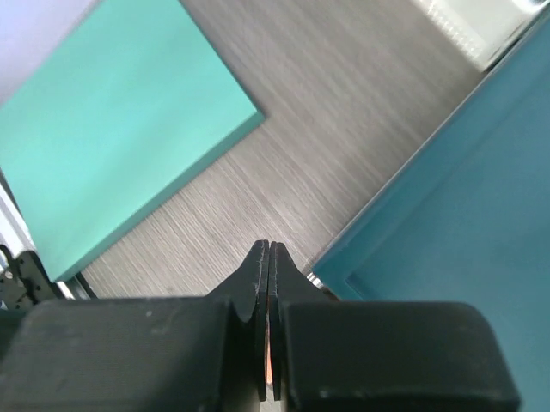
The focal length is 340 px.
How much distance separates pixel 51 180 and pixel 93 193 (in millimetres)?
66

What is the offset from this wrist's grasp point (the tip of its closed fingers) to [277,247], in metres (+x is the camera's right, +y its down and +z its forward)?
(0.003, -0.002, -0.021)

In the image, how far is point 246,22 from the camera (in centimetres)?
34.3

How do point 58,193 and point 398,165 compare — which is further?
point 58,193

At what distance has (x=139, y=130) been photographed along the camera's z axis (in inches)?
14.08

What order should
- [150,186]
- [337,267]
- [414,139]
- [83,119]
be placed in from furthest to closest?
[83,119], [150,186], [414,139], [337,267]

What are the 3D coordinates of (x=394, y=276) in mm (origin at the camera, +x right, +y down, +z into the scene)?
(57, 35, 162)

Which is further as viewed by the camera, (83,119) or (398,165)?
(83,119)

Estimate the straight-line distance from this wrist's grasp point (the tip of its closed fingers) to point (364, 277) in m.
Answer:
0.051

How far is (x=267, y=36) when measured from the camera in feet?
1.108

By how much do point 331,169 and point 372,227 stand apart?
166mm

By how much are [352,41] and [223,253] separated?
0.805ft

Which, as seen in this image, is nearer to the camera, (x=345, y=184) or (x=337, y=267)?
(x=337, y=267)

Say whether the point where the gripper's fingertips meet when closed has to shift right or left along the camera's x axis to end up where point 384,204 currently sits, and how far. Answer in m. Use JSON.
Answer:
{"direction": "right", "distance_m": 0.055}

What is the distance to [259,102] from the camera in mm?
341

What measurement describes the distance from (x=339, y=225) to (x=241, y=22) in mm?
230

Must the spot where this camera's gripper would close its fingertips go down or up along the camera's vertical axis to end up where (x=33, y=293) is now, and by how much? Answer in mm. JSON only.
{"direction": "down", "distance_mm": 90}

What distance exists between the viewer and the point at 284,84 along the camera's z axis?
0.334m

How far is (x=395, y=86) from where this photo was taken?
308mm

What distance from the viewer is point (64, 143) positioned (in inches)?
15.36

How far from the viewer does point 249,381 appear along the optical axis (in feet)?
0.216

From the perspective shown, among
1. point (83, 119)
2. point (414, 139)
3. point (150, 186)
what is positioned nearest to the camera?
point (414, 139)

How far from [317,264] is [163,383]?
0.143 m

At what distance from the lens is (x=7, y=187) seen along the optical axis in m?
0.427

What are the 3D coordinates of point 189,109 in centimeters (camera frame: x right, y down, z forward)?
(-8.8, -9.8, 34.2)

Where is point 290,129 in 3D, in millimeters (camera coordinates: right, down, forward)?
(14, -76, 333)

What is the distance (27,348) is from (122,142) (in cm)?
37.2
